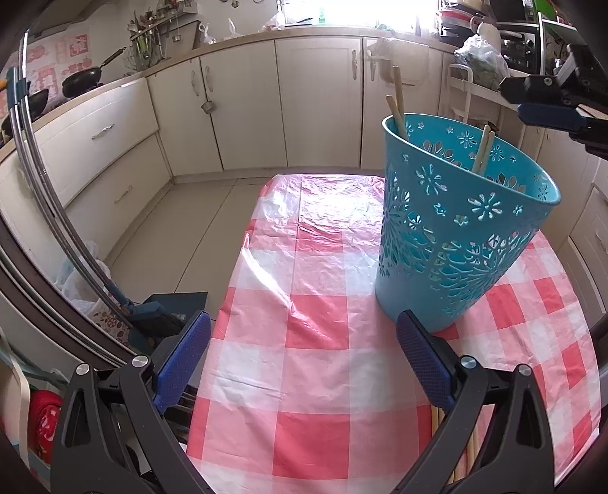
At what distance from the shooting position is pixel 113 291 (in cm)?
39.3

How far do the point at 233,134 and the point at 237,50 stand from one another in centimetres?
44.6

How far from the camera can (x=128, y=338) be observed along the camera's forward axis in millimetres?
550

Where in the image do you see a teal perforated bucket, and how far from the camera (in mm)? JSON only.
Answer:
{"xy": [456, 228], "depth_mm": 101}

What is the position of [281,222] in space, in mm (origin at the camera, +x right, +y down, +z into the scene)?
(-27, -32, 303)

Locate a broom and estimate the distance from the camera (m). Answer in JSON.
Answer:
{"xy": [125, 300], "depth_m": 0.429}

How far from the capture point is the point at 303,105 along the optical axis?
92.6cm

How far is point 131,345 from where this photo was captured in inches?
20.90

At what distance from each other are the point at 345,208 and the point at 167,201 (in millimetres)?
1237

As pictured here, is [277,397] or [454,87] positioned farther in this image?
[454,87]

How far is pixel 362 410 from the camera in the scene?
144 mm

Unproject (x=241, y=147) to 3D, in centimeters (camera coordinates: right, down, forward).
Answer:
(-31.9, -51.8, 111.5)

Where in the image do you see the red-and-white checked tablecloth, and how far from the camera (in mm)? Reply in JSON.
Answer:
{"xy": [304, 304], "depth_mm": 219}

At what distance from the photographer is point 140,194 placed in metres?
1.014

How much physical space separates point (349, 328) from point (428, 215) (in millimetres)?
128

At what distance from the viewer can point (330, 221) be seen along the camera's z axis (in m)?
0.300

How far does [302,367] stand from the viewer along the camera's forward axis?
6.87 inches

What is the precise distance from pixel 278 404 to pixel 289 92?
1.099 metres

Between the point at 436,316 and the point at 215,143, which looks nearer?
the point at 436,316

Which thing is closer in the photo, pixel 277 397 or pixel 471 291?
pixel 471 291
